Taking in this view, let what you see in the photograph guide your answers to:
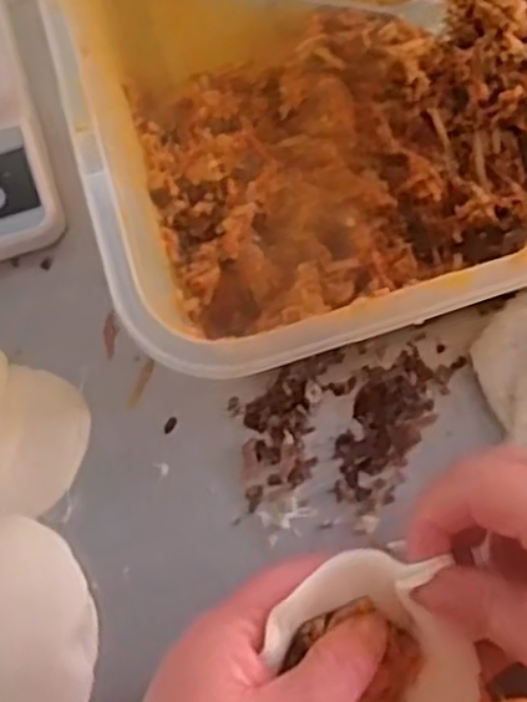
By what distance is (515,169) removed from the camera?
0.44m

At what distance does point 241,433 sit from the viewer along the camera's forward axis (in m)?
0.44

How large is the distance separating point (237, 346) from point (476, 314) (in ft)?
0.54

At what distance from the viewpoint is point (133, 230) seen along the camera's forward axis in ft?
1.18

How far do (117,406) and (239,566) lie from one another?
102 mm

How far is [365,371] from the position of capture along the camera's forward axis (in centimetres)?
44.1

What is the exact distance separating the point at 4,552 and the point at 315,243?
0.21 meters

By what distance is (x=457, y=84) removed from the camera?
0.44 meters

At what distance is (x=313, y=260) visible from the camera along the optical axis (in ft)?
1.34

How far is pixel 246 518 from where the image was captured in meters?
0.43

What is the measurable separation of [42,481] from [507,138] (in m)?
0.30

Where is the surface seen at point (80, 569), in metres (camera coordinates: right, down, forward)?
(-0.088, 0.105, 0.434)

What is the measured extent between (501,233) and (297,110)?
124mm

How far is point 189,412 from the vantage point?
0.45 metres

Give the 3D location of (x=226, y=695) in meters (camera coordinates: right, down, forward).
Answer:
(-0.011, 0.108, 0.284)

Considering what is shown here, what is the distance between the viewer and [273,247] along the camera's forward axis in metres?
0.42

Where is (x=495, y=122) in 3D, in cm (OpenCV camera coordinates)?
(12.4, -12.2, 44.0)

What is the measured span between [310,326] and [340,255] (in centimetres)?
10.1

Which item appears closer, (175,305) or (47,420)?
(175,305)
